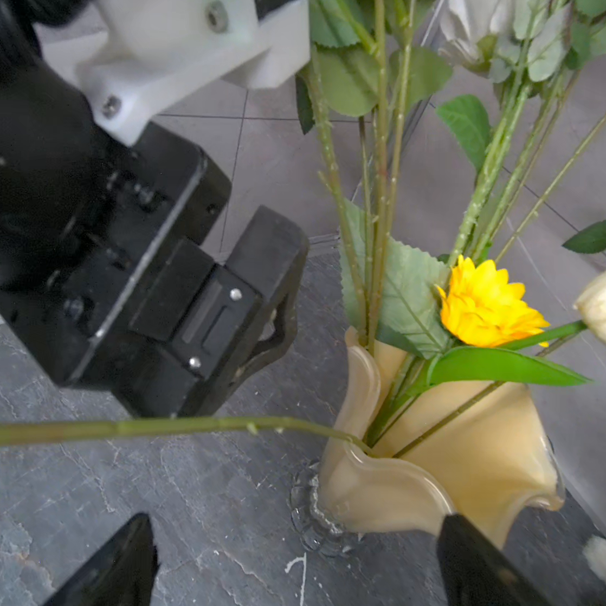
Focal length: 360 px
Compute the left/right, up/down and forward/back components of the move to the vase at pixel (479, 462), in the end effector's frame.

right 11.8 cm, then down 10.3 cm, then forward 12.0 cm

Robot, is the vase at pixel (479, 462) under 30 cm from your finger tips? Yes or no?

yes

